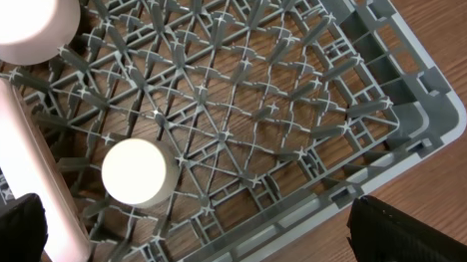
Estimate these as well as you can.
Straight-line range from the fingertips to the dish rack at pixel 400,118: 15 inches.
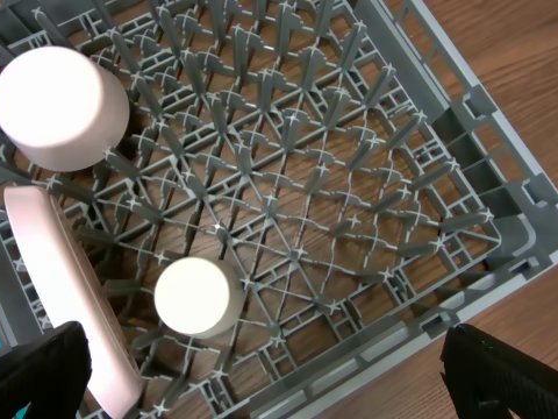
Straight-line range from the fingertips to the upturned bowl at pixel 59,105: 13 inches.
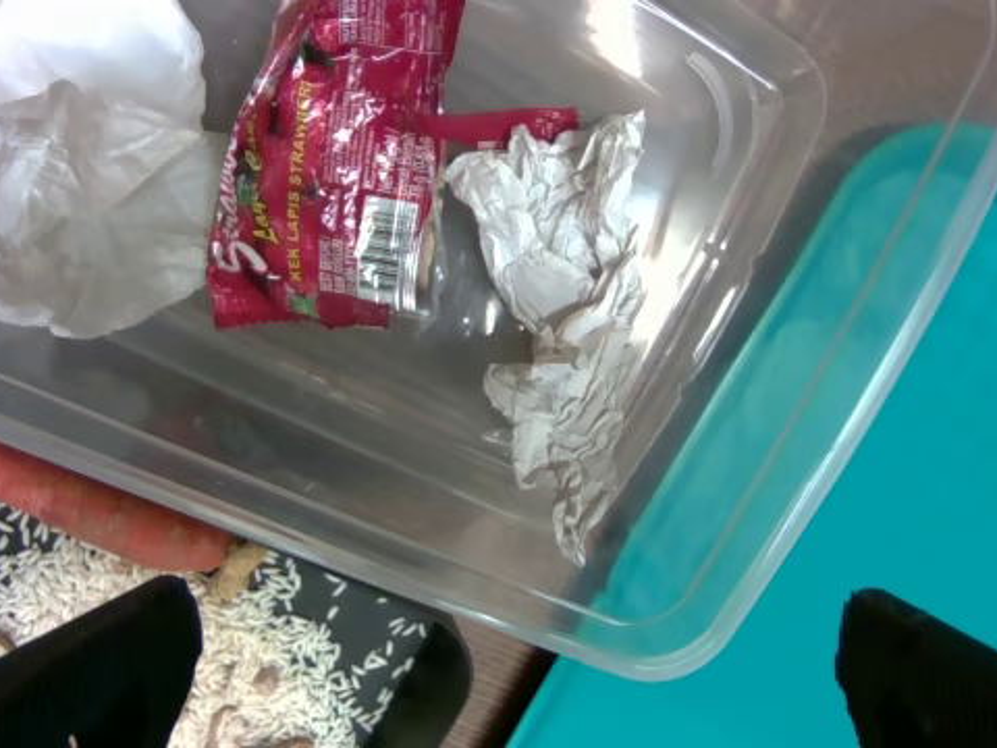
Straight-line range from the fingertips to the crumpled white tissue at pixel 23,169: 6 inches.
